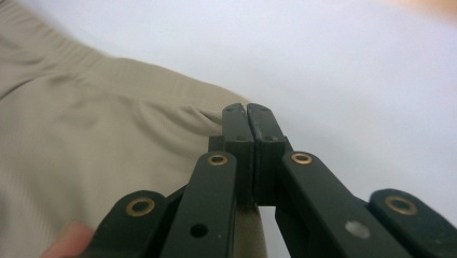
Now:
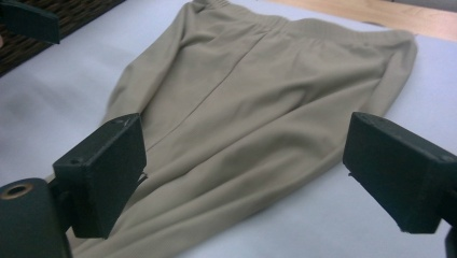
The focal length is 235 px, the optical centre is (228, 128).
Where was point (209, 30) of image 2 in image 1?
out of view
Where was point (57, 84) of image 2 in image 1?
out of view
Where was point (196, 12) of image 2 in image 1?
out of view
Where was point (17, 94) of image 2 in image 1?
out of view
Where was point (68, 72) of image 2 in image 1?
out of view
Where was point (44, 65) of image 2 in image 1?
out of view
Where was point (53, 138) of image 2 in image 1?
out of view
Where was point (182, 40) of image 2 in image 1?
out of view
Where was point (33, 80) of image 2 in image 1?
out of view
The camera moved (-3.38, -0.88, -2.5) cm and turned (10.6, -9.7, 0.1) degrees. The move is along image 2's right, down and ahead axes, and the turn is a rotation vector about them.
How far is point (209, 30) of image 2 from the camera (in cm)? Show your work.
Same point in image 1: out of view, so can't triangulate
Depth ≈ 30.9 cm
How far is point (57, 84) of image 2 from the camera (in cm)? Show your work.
Same point in image 1: out of view, so can't triangulate
Depth ≈ 27.8 cm
